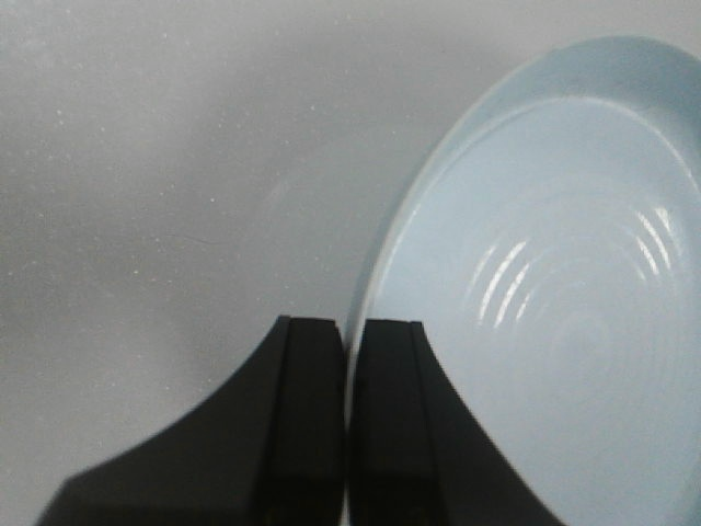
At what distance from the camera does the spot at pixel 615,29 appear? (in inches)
Roughly 9.4 inches.
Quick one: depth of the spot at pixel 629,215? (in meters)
Estimated at 0.166 meters.
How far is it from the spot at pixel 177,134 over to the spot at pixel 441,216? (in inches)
It's about 3.5 inches.
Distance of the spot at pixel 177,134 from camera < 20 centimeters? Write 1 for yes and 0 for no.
1
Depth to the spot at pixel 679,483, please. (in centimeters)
I'd say 18.3 centimeters.
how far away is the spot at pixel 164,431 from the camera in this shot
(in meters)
Roughly 0.074 meters.
